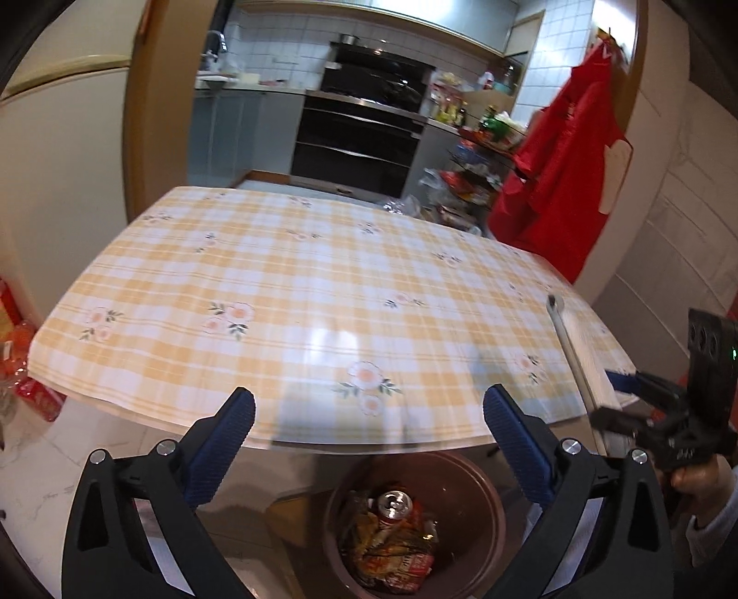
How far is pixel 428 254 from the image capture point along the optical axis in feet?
1.923

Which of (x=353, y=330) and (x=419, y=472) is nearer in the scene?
(x=353, y=330)

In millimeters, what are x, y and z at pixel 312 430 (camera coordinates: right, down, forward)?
(-51, 116, 245)

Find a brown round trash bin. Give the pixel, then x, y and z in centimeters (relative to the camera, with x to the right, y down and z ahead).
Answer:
[479, 516], at (17.6, 32.8, 32.6)

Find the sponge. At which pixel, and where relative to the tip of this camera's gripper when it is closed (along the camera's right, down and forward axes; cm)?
(586, 355), offset (15.8, 0.1, 2.8)

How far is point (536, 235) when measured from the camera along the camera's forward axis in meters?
0.824

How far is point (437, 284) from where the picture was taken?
50.0cm

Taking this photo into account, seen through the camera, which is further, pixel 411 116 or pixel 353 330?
pixel 411 116

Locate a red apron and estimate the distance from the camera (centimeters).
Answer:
(572, 171), 64.3 centimeters

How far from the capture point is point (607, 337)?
22.36 inches

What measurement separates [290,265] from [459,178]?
1.459m

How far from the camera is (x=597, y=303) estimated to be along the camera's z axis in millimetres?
965

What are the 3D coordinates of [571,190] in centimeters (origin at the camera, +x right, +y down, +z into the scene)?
(64.7, -36.7, 67.3)

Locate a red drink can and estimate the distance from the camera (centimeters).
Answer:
(394, 505), 36.7 centimeters

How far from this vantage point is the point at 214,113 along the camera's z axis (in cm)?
105.5

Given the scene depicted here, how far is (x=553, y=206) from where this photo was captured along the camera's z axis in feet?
2.370

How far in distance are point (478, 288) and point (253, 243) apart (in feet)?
1.400

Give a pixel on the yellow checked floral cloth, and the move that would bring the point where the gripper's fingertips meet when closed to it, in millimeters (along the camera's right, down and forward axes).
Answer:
(294,286), offset (-102, -63, 263)

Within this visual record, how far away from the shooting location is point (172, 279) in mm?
334

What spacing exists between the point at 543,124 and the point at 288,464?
1.320 metres

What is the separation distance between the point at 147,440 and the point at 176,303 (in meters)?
0.547

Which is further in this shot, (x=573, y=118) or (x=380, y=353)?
(x=573, y=118)
